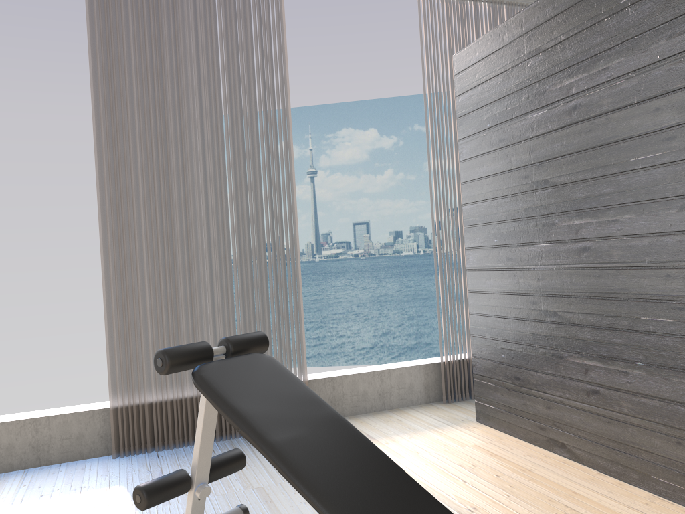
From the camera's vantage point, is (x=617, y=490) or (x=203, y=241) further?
(x=203, y=241)

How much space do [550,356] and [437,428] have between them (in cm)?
87

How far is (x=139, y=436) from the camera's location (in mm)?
3245

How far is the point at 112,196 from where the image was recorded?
3.22 meters

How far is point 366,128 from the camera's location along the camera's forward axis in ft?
108

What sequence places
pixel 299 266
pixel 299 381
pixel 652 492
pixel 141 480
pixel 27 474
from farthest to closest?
1. pixel 299 266
2. pixel 27 474
3. pixel 141 480
4. pixel 652 492
5. pixel 299 381

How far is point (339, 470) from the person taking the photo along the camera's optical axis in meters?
1.62

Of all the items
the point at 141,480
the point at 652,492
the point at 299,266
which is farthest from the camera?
the point at 299,266

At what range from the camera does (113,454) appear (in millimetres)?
3178

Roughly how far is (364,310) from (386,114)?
35.8ft

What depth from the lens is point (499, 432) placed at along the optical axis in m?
3.23

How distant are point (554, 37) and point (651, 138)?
732 millimetres

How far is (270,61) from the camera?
11.7 feet

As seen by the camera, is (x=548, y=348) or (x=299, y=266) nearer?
(x=548, y=348)

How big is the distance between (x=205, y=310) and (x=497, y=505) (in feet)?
6.14

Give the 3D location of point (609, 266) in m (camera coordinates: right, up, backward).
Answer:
(1.10, -0.04, -2.46)

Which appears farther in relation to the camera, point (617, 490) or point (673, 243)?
point (617, 490)

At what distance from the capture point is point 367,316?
33.0 metres

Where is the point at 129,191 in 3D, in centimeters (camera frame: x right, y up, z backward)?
(-117, 36, -325)

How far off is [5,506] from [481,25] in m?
3.93

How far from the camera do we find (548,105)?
2745mm

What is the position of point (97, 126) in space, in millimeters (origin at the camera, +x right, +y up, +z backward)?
(-1326, 704, -3209)

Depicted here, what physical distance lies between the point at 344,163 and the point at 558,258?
3085 cm
